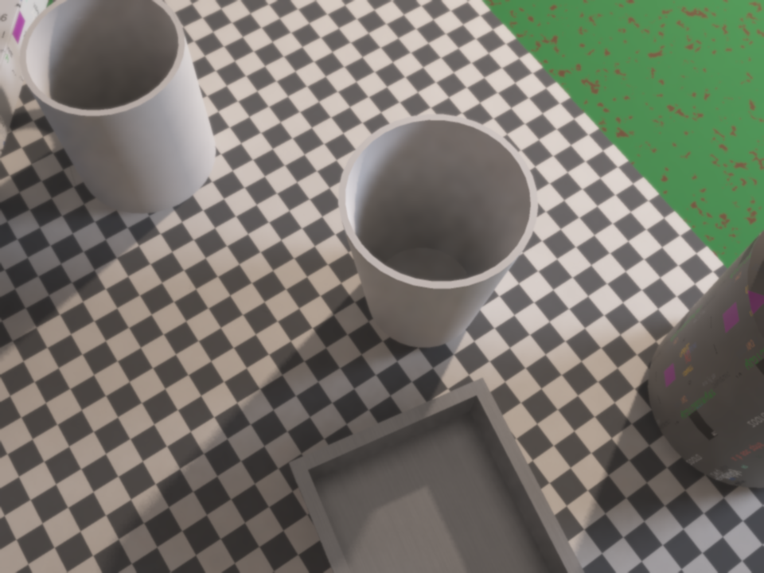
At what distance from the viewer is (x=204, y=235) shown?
0.457 metres

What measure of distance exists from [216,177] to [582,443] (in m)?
0.241

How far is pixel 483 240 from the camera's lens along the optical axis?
0.416 metres

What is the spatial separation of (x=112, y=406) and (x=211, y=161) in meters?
0.143

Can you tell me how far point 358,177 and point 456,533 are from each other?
0.170m

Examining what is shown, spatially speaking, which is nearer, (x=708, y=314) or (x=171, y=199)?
(x=708, y=314)

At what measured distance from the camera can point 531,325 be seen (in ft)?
1.444

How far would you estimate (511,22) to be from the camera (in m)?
0.522

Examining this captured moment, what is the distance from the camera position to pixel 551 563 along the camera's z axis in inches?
15.05

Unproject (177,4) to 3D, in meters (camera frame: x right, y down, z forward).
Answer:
(-0.126, -0.173, 0.521)

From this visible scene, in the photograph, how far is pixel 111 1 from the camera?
1.366 feet

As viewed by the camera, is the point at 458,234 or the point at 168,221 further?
the point at 168,221

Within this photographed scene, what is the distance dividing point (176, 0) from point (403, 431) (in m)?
0.307

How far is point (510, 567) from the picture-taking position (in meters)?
0.388

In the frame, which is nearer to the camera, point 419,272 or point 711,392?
point 711,392

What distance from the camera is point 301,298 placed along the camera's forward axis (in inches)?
17.46

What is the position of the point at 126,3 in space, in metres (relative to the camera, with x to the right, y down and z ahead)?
(-0.125, -0.139, 0.417)
